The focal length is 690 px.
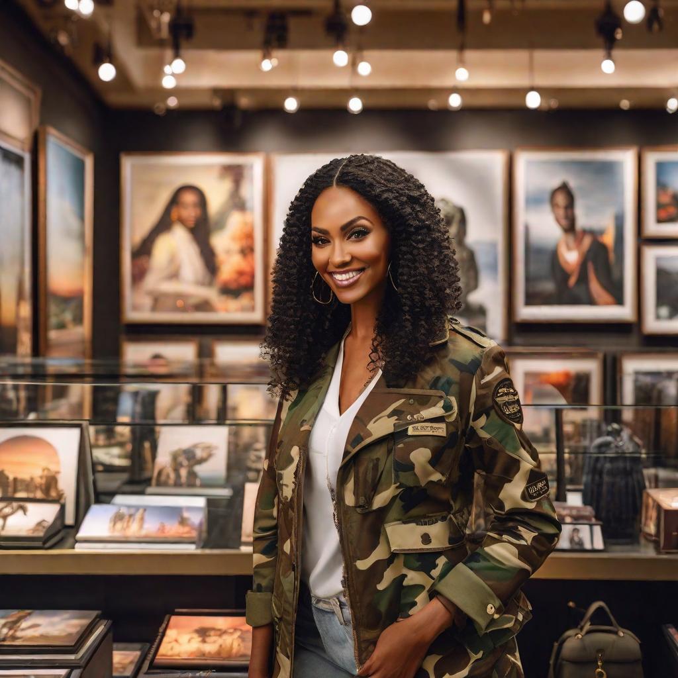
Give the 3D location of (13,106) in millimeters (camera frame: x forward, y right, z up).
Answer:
(3535, -1675, 1198)

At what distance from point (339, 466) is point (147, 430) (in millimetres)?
1151

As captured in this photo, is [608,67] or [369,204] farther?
[608,67]

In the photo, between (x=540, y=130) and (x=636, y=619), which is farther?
(x=540, y=130)

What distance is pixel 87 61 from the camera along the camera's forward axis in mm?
4406

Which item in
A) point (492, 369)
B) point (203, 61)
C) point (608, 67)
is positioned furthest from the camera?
point (203, 61)

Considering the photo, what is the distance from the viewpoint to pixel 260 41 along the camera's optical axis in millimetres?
4723

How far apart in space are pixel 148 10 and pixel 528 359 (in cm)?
311

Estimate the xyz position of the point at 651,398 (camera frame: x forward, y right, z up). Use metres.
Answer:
(2.93, 1.33, -0.26)

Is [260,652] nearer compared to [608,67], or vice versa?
[260,652]

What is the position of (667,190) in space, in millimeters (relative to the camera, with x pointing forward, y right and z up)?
(4973, 2380, 1076)

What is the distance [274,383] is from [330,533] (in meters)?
0.35

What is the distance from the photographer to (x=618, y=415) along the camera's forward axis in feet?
6.69

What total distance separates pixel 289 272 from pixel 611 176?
4243mm

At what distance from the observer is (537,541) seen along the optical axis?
1.16m

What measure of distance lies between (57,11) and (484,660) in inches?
151

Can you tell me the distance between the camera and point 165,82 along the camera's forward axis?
12.6 feet

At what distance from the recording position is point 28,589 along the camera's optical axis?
7.01 feet

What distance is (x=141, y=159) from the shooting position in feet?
16.7

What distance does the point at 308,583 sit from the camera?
1.30 meters

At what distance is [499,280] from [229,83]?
94.5 inches

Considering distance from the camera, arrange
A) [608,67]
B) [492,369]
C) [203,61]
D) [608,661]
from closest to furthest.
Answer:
[492,369] < [608,661] < [608,67] < [203,61]

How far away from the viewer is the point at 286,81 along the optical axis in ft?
16.0
